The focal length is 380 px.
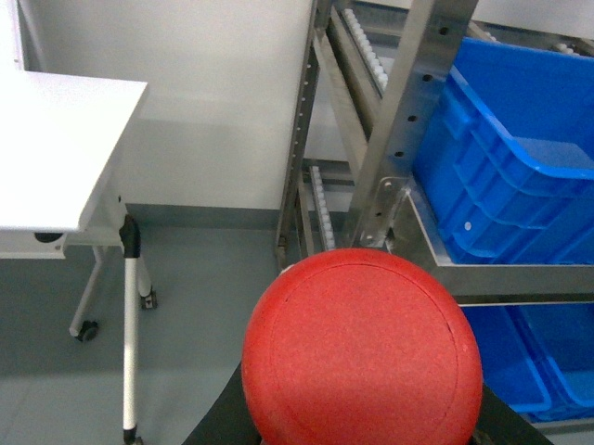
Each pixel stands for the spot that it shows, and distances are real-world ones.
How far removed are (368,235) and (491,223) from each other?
0.19m

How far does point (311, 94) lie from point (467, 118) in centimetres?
66.6

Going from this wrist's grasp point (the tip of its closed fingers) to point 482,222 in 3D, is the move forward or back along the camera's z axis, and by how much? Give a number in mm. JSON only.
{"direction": "forward", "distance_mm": 323}

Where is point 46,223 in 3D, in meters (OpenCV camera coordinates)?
(-0.322, -0.009, 0.468)

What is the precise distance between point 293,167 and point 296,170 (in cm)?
1.5

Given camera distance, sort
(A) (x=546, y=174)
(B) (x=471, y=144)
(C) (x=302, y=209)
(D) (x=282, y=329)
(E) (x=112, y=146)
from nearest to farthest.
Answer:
(D) (x=282, y=329)
(A) (x=546, y=174)
(B) (x=471, y=144)
(E) (x=112, y=146)
(C) (x=302, y=209)

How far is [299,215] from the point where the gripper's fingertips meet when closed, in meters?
1.11

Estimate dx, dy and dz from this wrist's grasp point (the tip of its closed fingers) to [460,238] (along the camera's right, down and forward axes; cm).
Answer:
(18.3, -1.3, 35.3)

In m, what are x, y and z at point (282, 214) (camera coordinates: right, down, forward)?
(-0.073, -0.058, 1.302)

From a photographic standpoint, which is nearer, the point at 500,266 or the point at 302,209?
the point at 500,266

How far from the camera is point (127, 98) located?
0.74m

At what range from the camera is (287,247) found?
1.41 meters

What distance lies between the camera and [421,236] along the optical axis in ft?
1.56

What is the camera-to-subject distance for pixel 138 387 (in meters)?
1.02

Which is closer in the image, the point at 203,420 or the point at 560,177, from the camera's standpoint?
the point at 203,420

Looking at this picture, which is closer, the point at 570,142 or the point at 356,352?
the point at 356,352

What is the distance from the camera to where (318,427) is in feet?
0.21

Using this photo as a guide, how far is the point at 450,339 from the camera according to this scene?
62 millimetres

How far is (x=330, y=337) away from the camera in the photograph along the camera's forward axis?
6.5 cm

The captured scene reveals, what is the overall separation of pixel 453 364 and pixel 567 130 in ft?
2.86

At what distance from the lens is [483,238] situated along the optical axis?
17.02 inches

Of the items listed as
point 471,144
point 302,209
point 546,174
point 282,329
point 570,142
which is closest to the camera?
point 282,329

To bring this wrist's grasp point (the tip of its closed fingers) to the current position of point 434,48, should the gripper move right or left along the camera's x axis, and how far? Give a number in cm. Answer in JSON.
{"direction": "right", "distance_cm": 13.4}

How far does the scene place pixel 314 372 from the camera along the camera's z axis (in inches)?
2.47

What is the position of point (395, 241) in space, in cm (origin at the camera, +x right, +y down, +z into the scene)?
(13.7, 1.5, 55.5)

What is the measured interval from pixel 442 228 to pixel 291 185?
78.0 cm
